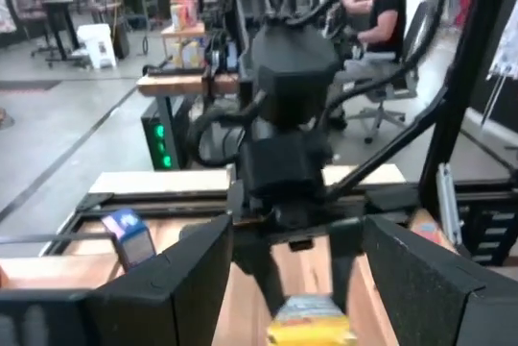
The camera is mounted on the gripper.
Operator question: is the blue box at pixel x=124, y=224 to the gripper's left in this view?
Yes
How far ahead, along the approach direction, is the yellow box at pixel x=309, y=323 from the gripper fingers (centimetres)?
2.5
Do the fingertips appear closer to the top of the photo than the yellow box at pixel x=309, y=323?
Yes
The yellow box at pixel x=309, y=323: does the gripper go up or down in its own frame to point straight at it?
down
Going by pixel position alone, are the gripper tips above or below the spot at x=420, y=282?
Above
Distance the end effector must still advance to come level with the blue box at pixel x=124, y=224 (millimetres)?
310
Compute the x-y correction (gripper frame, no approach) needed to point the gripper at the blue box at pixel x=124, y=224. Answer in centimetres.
23.4 to the left; 16.9 down
